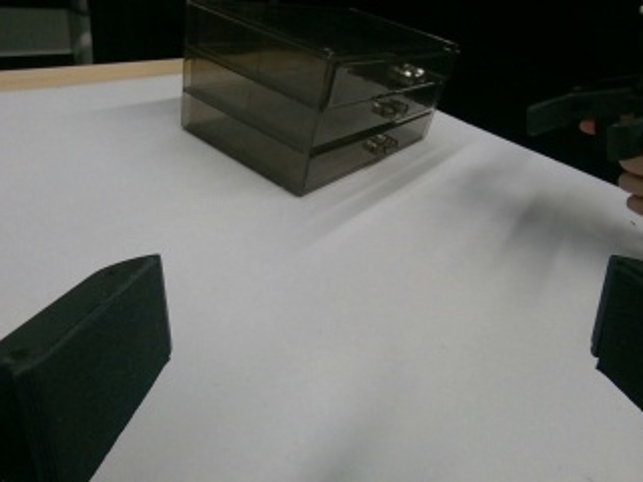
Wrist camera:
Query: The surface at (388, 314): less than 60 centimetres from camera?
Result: yep
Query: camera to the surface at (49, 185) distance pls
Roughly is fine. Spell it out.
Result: twenty-eight centimetres
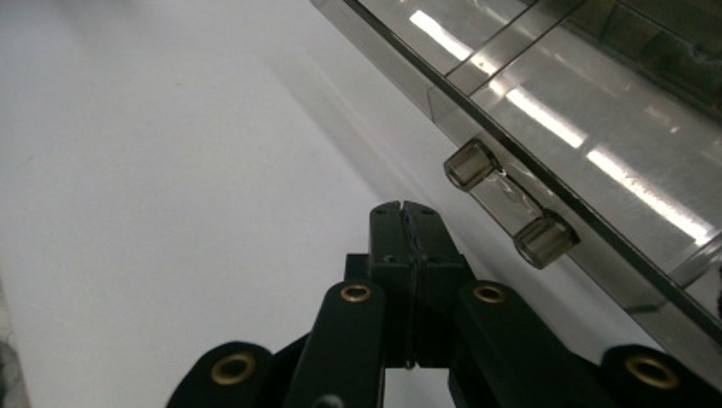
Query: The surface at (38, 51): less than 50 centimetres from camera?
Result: yep
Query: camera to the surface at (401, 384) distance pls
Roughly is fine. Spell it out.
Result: eleven centimetres
